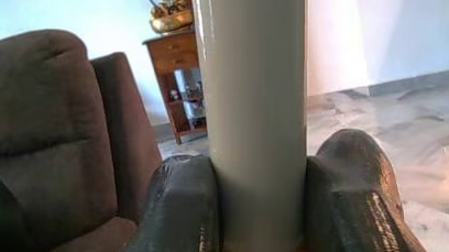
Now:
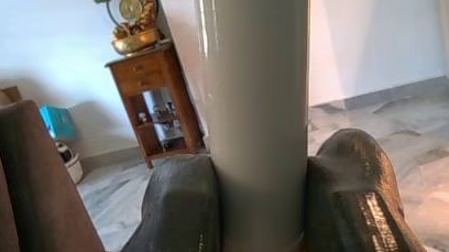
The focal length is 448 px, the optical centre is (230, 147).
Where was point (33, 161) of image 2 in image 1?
[127, 104]
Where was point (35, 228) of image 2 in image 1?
[127, 161]
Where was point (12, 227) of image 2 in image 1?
[112, 156]
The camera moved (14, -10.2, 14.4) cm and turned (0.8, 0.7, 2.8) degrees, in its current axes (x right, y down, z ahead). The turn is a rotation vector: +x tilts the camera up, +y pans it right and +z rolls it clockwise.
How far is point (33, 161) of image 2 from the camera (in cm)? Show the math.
In image 1: (127, 104)
Lens distortion: small
Corrected for the turn = (127, 104) rotated by (-0.8, -0.7, -2.8) degrees = (120, 115)
Disparity in x = 120 - 33 = 87 px
Pixels from centre = 120 - 230 = -110 px
Depth = (focal length × move right - pixels from centre × move ahead) / disparity = (448 × 14 - (-110) × 14.4) / 87 = (6272 - (-1584)) / 87 = 7856 / 87 = 90.3 cm
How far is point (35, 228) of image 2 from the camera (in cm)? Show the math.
In image 1: (127, 161)
Lens distortion: small
Corrected for the turn = (127, 161) rotated by (-0.8, -0.7, -2.8) degrees = (122, 172)
Disparity in x = 122 - 35 = 87 px
Pixels from centre = 122 - 230 = -108 px
Depth = (focal length × move right - pixels from centre × move ahead) / disparity = (448 × 14 - (-108) × 14.4) / 87 = (6272 - (-1555.2)) / 87 = 7827.2 / 87 = 90.0 cm
